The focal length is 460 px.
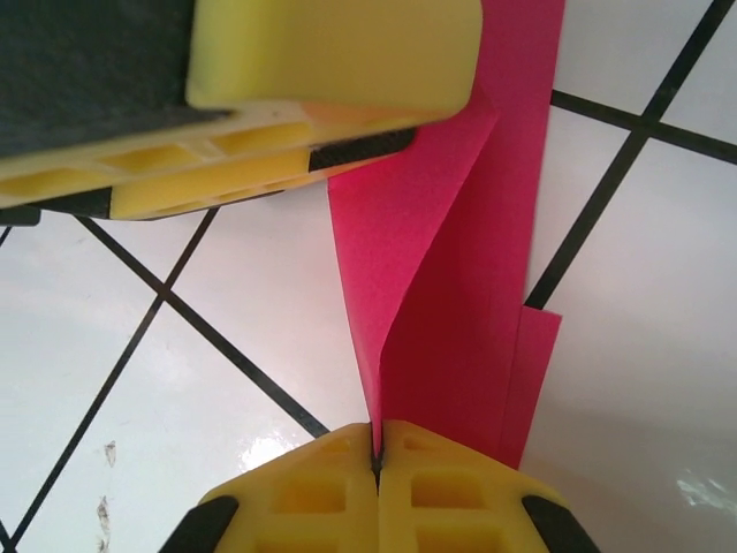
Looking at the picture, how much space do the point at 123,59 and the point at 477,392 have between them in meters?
0.09

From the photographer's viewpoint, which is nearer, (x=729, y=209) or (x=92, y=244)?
(x=729, y=209)

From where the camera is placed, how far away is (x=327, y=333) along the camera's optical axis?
0.12 m

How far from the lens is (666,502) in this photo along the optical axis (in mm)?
83

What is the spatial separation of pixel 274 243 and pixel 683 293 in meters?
0.10

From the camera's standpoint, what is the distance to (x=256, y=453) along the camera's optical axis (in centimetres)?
12.1

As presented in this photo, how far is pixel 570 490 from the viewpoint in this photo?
0.09 m

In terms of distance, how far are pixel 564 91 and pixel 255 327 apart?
101 mm

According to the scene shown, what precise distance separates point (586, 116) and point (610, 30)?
0.02 meters

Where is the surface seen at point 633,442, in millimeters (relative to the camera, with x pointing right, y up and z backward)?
(52, -31, -88)

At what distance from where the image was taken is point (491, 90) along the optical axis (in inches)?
4.39

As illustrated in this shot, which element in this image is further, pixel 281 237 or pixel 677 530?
pixel 281 237

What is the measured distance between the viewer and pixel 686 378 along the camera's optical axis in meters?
0.09

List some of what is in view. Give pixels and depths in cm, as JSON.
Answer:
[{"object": "paper", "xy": [461, 287], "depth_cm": 10.5}]

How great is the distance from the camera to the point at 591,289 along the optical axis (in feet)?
0.32

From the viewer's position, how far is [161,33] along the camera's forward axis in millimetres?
30

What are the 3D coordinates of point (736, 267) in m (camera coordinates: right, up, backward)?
(0.071, 0.003, -0.087)

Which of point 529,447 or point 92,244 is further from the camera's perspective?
point 92,244
